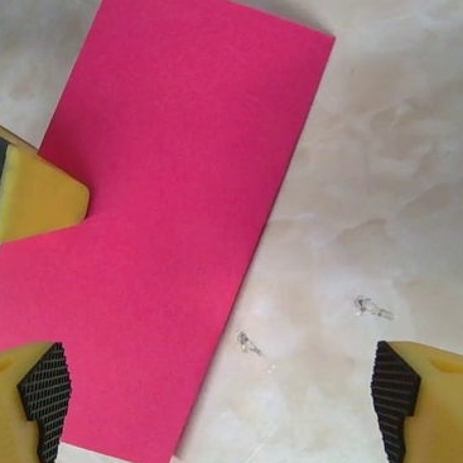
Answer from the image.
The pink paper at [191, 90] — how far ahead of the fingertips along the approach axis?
I'd say 13cm.
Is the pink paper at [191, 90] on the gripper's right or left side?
My answer: left.
